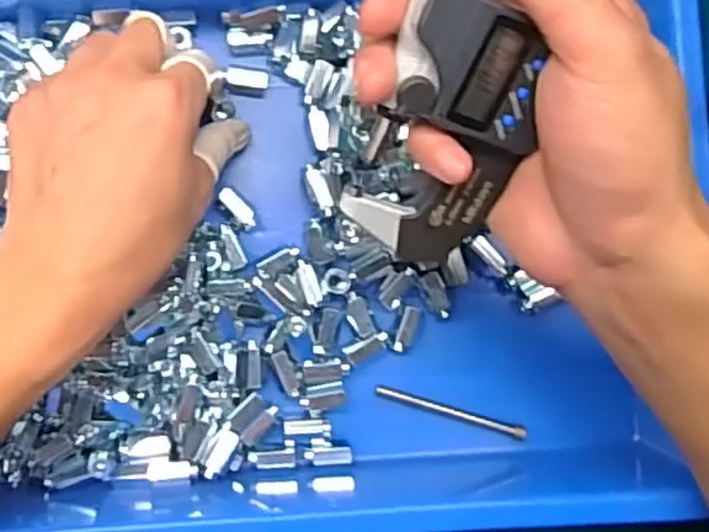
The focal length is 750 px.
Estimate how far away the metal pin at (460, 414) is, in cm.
34.7
